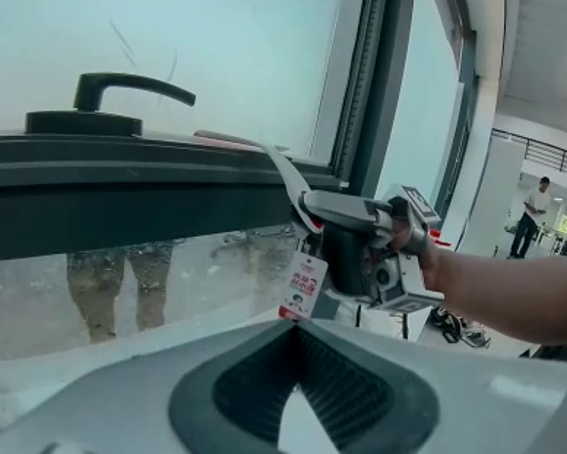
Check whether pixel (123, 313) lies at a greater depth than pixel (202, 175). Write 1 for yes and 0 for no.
1
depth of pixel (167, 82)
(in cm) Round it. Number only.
22
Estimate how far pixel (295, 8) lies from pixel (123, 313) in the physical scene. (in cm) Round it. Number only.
60
